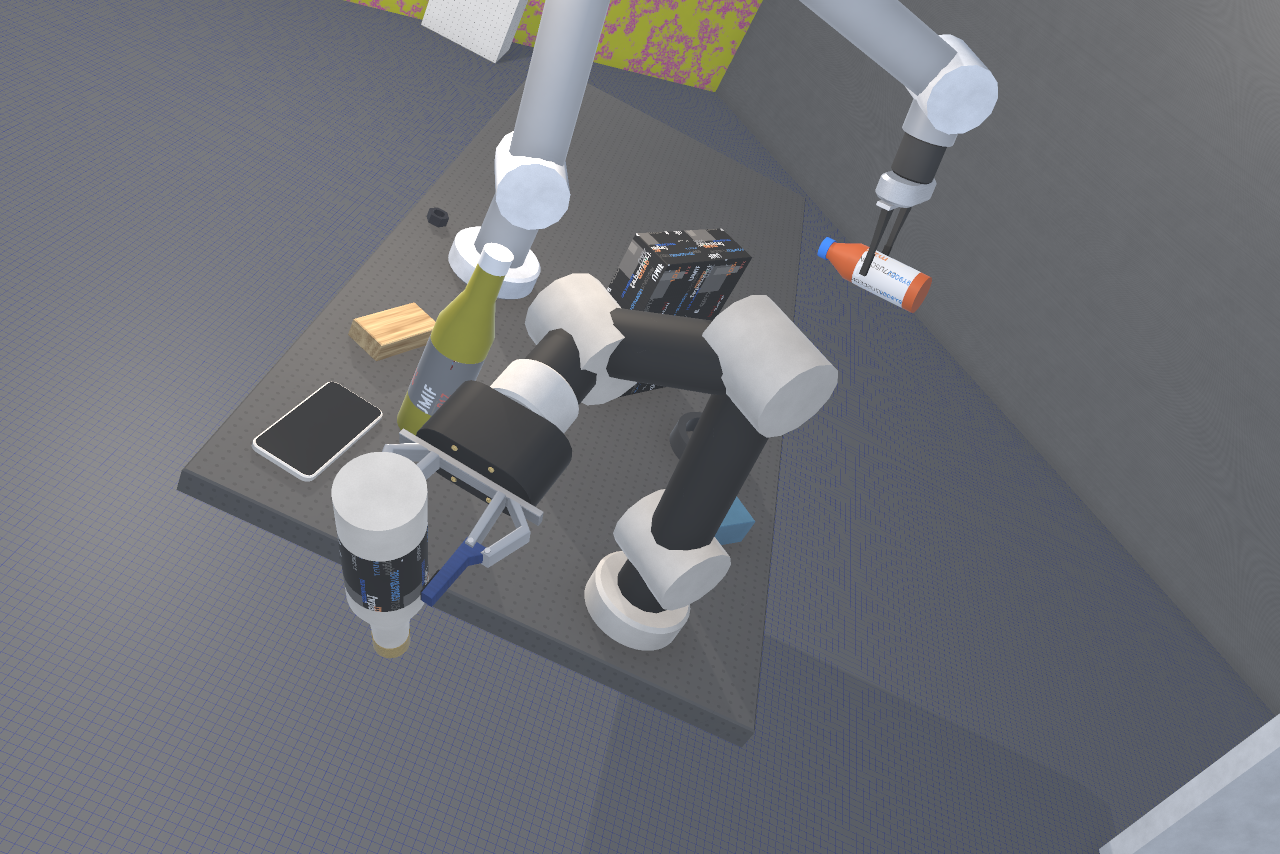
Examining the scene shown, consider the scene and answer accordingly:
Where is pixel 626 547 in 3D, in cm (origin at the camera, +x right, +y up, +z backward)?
(-1.3, -11.5, -102.4)

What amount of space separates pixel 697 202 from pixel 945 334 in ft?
7.13

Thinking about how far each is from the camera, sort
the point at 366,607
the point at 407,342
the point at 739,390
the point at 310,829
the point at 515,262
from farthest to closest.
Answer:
1. the point at 310,829
2. the point at 515,262
3. the point at 407,342
4. the point at 739,390
5. the point at 366,607

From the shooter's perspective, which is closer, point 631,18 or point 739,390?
point 739,390

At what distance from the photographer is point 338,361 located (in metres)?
1.17

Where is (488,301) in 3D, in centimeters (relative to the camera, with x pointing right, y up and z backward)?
(-14.7, 12.2, -104.5)

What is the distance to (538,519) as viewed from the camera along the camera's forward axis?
82.7 centimetres

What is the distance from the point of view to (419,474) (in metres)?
0.70

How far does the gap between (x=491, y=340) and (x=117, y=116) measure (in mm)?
2088

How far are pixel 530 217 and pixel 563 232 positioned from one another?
0.920 ft

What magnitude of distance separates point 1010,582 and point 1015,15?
77.43 inches

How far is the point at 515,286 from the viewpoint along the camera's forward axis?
54.94 inches

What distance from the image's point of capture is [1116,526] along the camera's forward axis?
131.47 inches

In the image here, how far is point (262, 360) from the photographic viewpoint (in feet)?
7.39

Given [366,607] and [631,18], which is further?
[631,18]

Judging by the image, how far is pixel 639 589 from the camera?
102.9cm

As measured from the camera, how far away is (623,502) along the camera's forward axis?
3.959 ft
